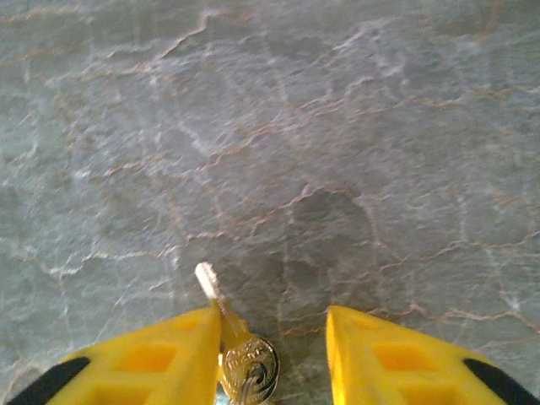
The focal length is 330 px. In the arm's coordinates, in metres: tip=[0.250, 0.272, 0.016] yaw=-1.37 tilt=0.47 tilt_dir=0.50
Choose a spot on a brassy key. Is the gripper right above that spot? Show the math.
Brassy key: at (249, 371)
Going straight down, the gripper lands at: (275, 321)
Gap right in the picture ≈ -0.008 m
Gap up in the picture ≈ -0.014 m
Picture right, in the arm's axes = (cos(yaw), sin(yaw)) = (cos(-1.37), sin(-1.37)) = (0.199, -0.980)
Picture up, in the arm's axes = (-sin(yaw), cos(yaw)) = (0.980, 0.199)
Move = gap right · picture right + gap up · picture up = -0.008 · (0.199, -0.980) + (-0.014) · (0.980, 0.199) = (-0.015, 0.005) m
Target = tip + move = (0.250, 0.272) + (-0.015, 0.005) = (0.235, 0.277) m
Distance to move = √((-0.015)² + 0.005²) = 0.016 m
Lined up (within 0.02 m)? 0.016 < 0.02, so yes
